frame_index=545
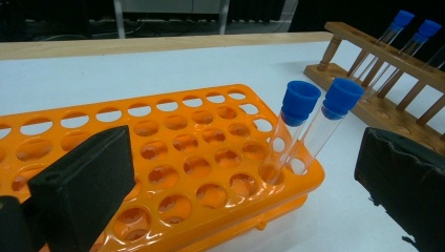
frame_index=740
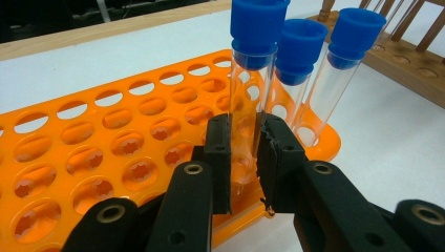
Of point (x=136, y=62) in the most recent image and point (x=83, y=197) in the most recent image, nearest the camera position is point (x=83, y=197) in the most recent image.
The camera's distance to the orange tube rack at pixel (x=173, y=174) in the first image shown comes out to 146 millimetres.
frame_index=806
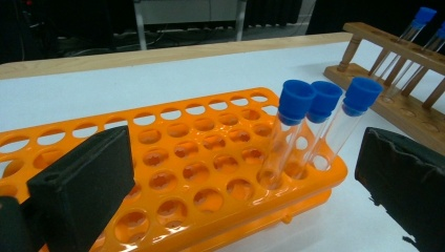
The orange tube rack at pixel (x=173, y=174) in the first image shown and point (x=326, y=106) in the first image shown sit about 100 millimetres from each other.
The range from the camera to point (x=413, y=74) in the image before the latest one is 239 millimetres.
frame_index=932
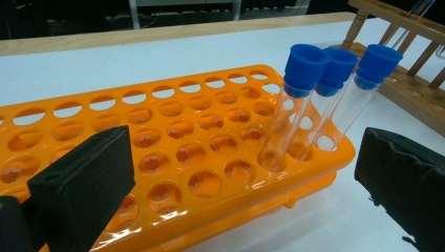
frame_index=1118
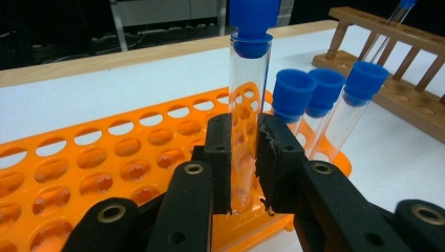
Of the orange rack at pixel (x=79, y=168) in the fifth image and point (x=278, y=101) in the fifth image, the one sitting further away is the orange rack at pixel (x=79, y=168) in the fifth image.
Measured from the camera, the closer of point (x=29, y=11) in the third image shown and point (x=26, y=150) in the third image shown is point (x=26, y=150) in the third image shown.
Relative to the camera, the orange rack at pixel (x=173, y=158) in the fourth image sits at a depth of 137 millimetres.
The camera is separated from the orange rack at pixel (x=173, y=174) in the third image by 153 millimetres.
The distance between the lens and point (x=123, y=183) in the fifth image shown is 133 millimetres.
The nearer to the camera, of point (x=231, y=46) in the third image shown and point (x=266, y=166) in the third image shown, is point (x=266, y=166) in the third image shown.
